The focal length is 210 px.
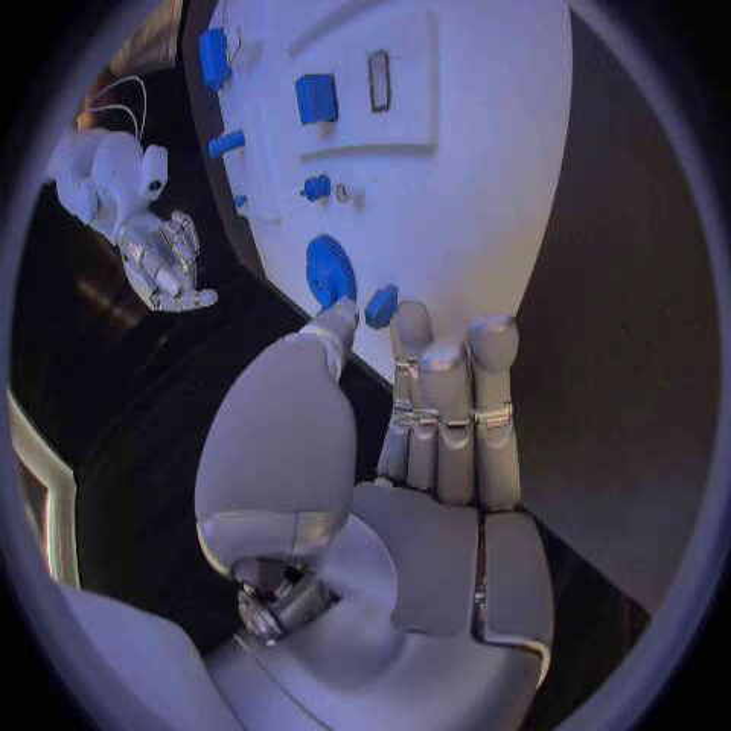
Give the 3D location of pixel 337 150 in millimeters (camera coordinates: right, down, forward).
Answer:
(-20, -115, 108)

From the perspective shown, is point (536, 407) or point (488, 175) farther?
point (536, 407)

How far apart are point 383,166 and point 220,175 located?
1.337 ft

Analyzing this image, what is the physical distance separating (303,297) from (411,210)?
201 mm

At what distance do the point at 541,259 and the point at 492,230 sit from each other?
0.082ft

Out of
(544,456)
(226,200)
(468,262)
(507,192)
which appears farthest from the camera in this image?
(226,200)

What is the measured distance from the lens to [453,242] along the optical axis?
0.10 meters

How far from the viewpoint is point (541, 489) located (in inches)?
5.30

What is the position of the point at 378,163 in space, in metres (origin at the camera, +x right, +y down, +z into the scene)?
(0.006, -0.094, 0.098)

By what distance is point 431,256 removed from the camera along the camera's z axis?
111mm

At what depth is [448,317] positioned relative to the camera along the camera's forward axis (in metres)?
0.13

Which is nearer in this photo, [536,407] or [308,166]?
[536,407]

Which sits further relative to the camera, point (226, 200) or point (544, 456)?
point (226, 200)

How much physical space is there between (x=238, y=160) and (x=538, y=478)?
424 millimetres

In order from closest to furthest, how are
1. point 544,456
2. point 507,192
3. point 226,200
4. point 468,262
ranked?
point 507,192
point 468,262
point 544,456
point 226,200

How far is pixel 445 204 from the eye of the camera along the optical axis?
0.09 metres

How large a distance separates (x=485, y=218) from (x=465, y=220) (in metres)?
0.01

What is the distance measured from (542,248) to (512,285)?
0.073 ft

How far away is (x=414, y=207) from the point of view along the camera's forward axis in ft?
0.33

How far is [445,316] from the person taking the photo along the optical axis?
0.418ft

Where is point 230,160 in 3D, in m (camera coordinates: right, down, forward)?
(-0.186, -0.224, 0.189)

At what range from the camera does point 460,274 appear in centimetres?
10.4

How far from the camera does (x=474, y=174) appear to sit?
0.07m
